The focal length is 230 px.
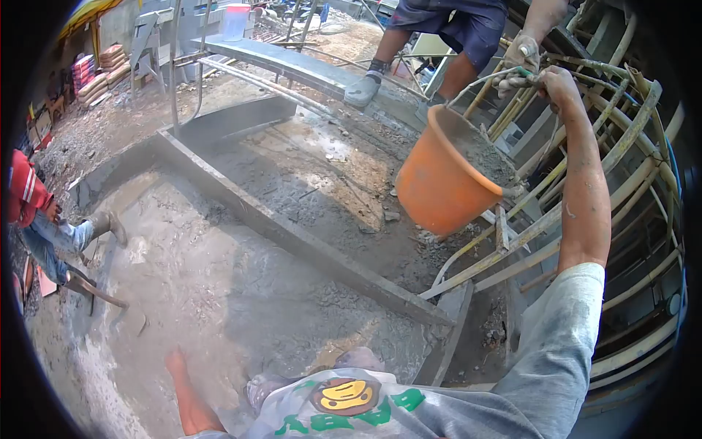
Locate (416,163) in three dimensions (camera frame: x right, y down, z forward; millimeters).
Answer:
(117, -102, 401)

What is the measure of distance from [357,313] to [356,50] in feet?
14.509

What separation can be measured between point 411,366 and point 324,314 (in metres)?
0.567

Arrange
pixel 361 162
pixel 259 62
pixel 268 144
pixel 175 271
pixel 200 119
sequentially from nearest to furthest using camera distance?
pixel 259 62
pixel 175 271
pixel 200 119
pixel 268 144
pixel 361 162

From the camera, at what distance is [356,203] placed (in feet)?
5.575

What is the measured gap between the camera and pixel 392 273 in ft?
4.998

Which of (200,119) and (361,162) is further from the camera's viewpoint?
(361,162)

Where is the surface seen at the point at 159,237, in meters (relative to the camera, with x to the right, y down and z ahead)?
(-1.142, 0.113, 0.959)

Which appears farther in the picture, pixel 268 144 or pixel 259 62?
pixel 268 144

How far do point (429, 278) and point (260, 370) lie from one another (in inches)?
50.49

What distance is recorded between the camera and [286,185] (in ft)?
5.096

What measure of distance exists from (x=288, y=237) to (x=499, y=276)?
3.904 feet

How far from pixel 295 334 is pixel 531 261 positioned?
50.88 inches

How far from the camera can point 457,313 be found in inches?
44.24

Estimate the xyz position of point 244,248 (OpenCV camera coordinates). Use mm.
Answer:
(-619, 169, 1165)

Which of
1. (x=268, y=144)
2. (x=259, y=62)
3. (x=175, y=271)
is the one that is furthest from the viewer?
(x=268, y=144)

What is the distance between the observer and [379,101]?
822 millimetres

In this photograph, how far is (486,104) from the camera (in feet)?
5.884

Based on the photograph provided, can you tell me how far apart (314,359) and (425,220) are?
0.929m

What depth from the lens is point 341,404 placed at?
22.7 cm

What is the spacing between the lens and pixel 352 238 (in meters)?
1.516

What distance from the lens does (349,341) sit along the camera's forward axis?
1057 mm
